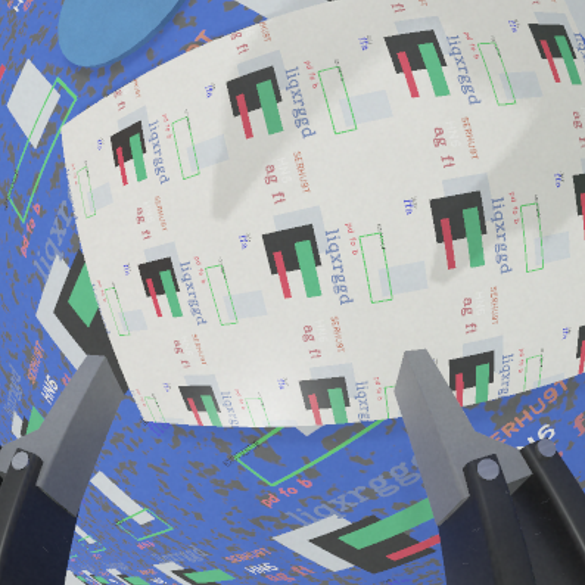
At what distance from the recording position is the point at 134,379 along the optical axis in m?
0.15

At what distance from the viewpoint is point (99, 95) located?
12.1 centimetres

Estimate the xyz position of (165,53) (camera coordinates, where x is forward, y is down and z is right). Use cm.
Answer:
(10.9, -10.3, -5.6)

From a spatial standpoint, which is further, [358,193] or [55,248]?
[55,248]

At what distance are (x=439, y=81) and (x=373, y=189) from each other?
44 millimetres

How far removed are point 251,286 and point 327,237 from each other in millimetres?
33

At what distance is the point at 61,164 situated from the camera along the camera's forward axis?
13.7cm

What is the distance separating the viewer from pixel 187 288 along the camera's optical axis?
4.94 inches

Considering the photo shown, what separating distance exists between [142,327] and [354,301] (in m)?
0.09

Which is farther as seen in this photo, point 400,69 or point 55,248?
point 55,248

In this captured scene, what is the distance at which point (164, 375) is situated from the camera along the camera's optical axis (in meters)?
0.14

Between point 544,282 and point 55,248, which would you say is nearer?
point 544,282

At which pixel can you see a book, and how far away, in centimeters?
(355, 208), 10.3 centimeters

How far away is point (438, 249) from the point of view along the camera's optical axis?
0.10 meters

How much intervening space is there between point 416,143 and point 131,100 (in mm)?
112

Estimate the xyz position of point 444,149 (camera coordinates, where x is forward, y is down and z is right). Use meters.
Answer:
(0.090, -0.045, 0.049)

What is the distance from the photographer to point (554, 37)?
65mm

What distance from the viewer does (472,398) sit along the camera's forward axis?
0.11 metres
